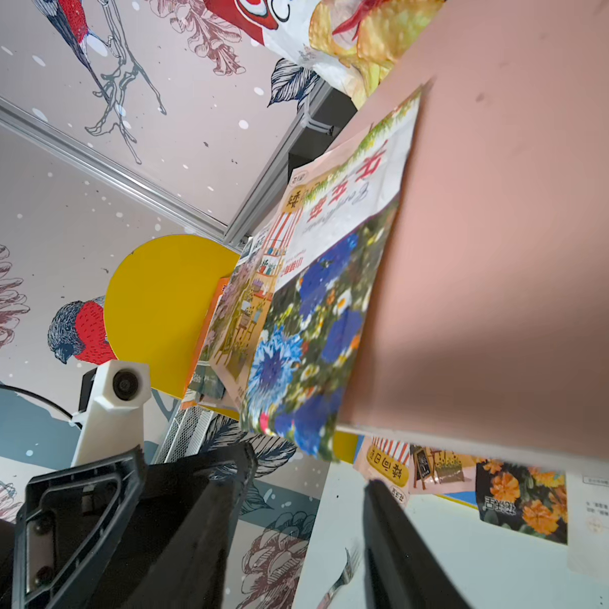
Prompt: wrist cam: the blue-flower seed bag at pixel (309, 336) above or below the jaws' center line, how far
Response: up: 0.5 inches

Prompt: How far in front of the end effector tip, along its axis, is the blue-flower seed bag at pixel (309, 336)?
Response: 2.3 inches

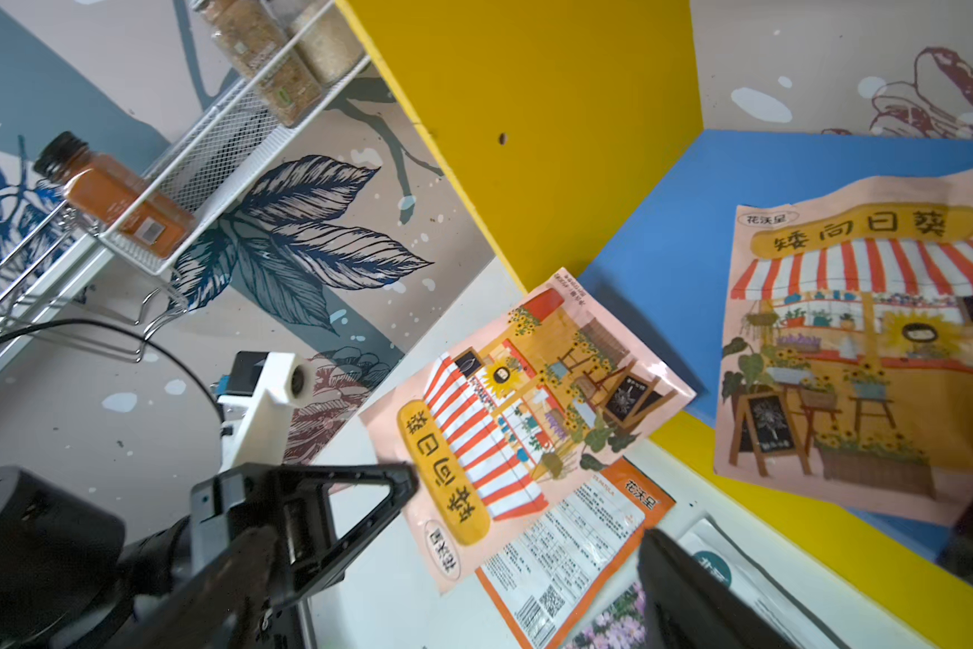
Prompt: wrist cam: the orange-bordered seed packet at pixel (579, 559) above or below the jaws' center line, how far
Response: down: 8.6 inches

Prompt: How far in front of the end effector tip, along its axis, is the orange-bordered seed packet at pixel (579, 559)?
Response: 5.7 inches

